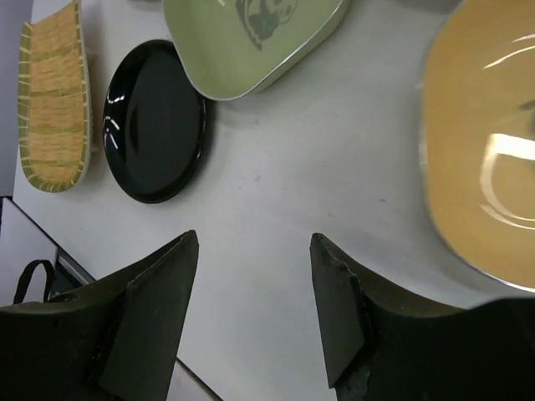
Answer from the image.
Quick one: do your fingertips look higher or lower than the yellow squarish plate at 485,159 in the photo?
Lower
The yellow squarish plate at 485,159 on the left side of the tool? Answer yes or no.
No
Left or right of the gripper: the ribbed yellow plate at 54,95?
Left
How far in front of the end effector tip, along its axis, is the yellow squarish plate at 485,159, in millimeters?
50 mm
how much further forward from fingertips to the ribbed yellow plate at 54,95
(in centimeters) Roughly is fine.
28 cm
